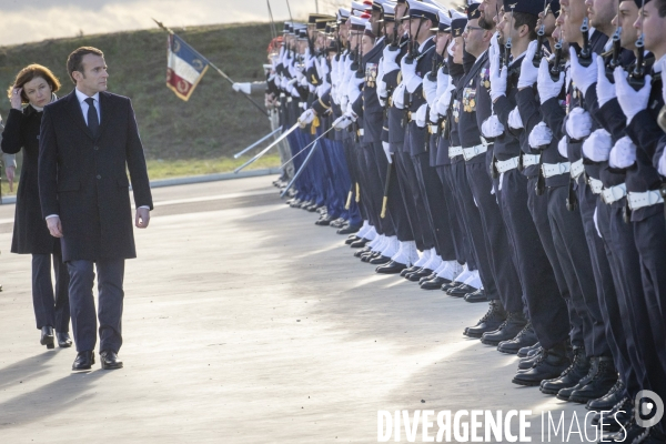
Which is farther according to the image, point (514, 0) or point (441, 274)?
point (441, 274)

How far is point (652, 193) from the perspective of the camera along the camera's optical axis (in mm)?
8206

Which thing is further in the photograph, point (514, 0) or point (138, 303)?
point (138, 303)

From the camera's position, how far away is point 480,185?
13.4m

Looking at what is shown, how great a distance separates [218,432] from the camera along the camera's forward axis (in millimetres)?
9891

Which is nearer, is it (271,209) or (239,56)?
(271,209)

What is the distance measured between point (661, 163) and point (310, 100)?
1977cm

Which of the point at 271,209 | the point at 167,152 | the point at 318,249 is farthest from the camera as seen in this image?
the point at 167,152

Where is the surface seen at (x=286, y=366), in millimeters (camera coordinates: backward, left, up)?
(-12407, 252, -791)

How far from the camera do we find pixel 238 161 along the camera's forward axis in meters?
59.6

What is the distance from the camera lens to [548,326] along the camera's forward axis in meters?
11.2

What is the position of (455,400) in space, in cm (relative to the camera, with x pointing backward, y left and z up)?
(-1034, -56, -81)

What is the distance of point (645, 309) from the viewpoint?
339 inches

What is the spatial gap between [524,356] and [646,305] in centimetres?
320

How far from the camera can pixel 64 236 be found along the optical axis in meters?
13.2

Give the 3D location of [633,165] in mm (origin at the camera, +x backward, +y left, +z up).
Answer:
(-8276, -1094, 204)

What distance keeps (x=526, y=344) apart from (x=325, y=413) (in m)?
2.16

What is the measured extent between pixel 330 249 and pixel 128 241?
31.0 feet

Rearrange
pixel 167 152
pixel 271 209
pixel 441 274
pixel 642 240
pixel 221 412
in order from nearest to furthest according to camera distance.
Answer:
pixel 642 240 < pixel 221 412 < pixel 441 274 < pixel 271 209 < pixel 167 152

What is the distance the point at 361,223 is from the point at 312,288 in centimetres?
670

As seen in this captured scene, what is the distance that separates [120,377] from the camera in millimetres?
12573

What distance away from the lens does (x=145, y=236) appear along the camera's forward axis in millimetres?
28455

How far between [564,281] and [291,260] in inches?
434
